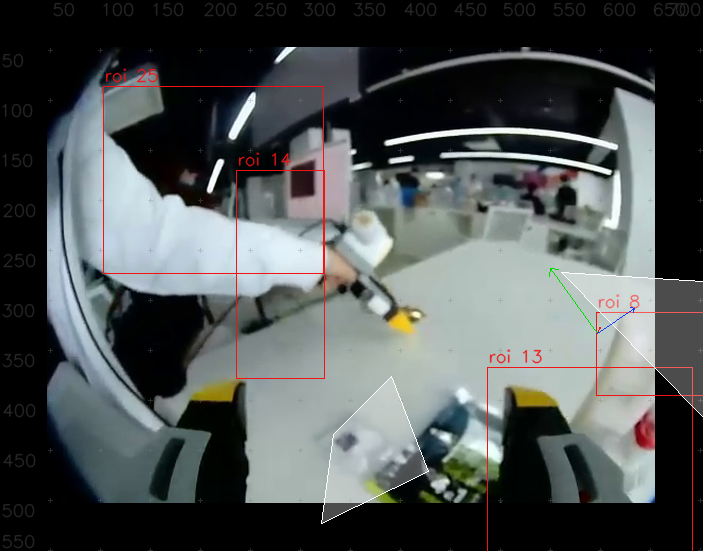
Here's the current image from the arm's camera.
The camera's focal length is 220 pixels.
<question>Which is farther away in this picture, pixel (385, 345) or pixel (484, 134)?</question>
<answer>pixel (484, 134)</answer>
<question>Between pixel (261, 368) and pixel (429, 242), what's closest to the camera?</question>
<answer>pixel (261, 368)</answer>
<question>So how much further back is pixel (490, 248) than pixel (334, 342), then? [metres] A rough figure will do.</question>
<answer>0.45 m</answer>
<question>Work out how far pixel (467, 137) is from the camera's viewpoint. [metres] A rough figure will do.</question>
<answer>2.93 m</answer>
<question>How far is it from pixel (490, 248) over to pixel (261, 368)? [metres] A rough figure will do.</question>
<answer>0.91 m</answer>
